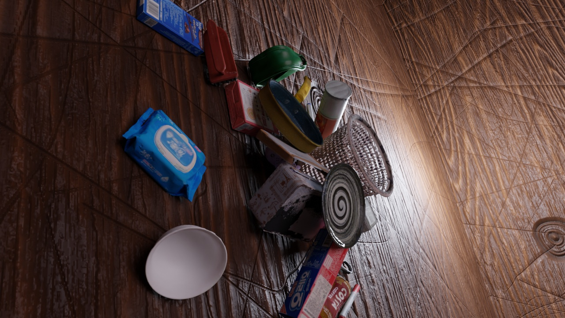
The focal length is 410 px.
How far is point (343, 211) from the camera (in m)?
0.836
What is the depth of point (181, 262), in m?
0.582
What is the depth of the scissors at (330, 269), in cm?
102.9
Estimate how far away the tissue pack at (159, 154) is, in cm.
68.7
